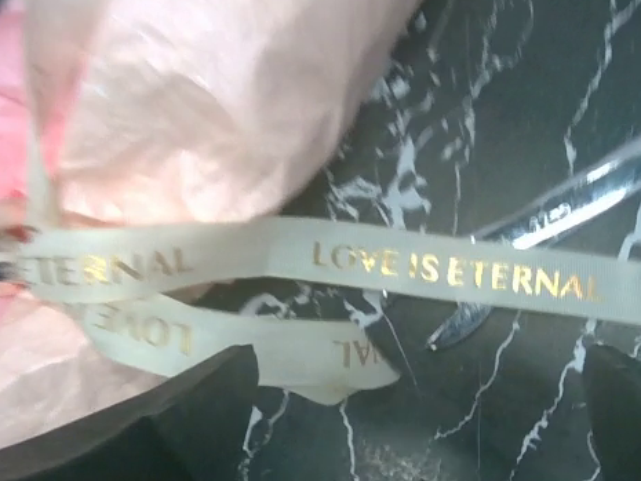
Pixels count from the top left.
camera proximity the spot at [338, 141] vs the spot at [204, 66]: the spot at [204, 66]
deeper object, the spot at [268, 412] vs the spot at [70, 277]: the spot at [268, 412]
camera depth of the spot at [578, 265]: 0.225m
the spot at [472, 172] distance from lens: 0.245m
measured depth of the spot at [429, 258]: 0.237m
